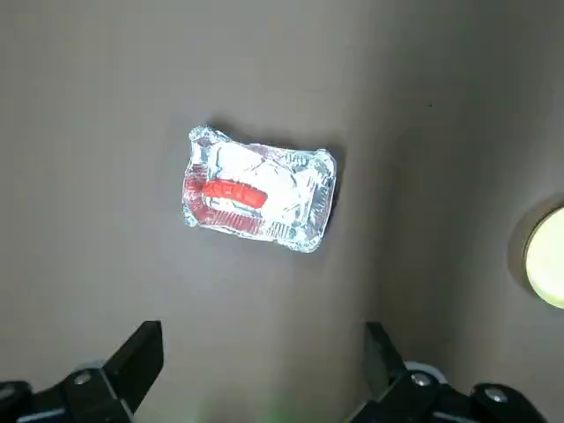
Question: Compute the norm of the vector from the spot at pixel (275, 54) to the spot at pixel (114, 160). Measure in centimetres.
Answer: About 31.3 centimetres

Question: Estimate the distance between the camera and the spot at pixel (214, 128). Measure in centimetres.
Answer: About 54.4 centimetres

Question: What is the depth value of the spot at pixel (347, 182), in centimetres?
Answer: About 55.0 centimetres

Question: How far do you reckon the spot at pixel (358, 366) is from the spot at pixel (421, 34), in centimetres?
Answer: About 55.6 centimetres

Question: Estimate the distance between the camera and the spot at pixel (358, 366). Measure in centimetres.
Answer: About 61.5 centimetres

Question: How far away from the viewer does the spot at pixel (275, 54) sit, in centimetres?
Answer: About 51.8 centimetres

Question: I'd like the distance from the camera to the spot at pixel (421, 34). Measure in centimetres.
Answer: About 50.2 centimetres

